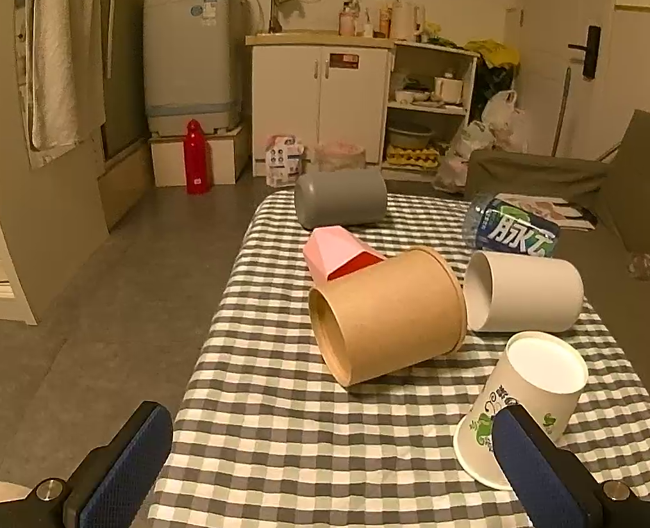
1. Depth reading at the brown kraft-paper tub seen at (x=388, y=315), in centimetres?
23.8 centimeters
2. Depth reading at the grey plastic cup seen at (x=341, y=198), in centimetres?
45.6 centimeters
3. Depth reading at the pink faceted cup seen at (x=336, y=254), in centimetres?
32.0 centimeters
4. Depth reading at the plain white cylindrical cup seen at (x=529, y=291), in centimetres?
29.0 centimeters
5. Depth reading at the spot at pixel (x=641, y=268), in centimetres?
78.4 centimeters
6. Depth reading at the spot at pixel (x=624, y=88), in centimetres?
107.0 centimeters
